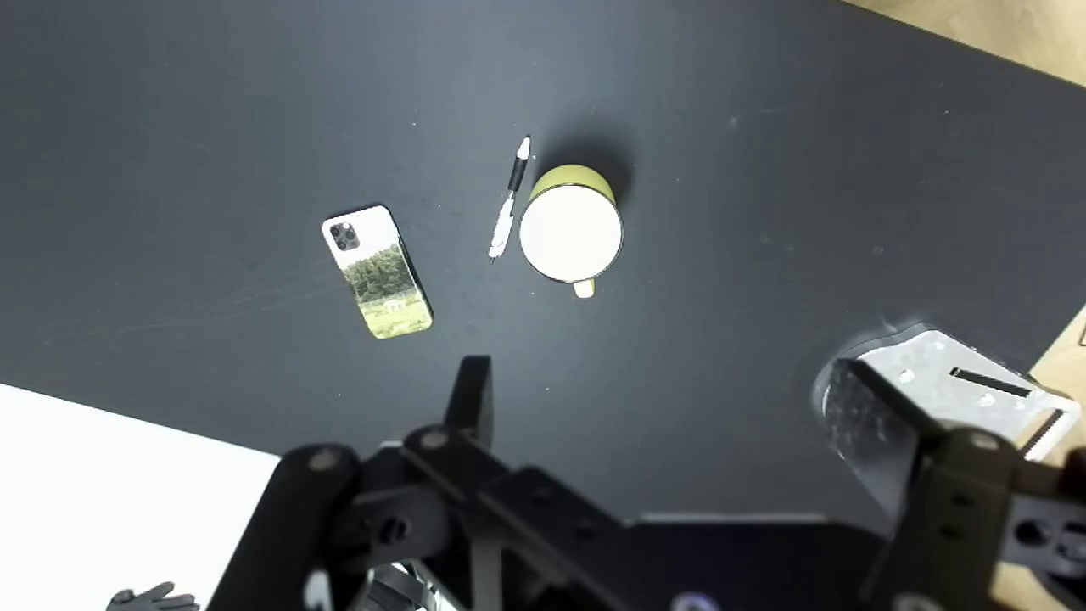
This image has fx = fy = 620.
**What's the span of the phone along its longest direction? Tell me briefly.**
It's 6.0 inches long.

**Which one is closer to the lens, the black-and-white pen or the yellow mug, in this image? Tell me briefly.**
The yellow mug is the nearer one.

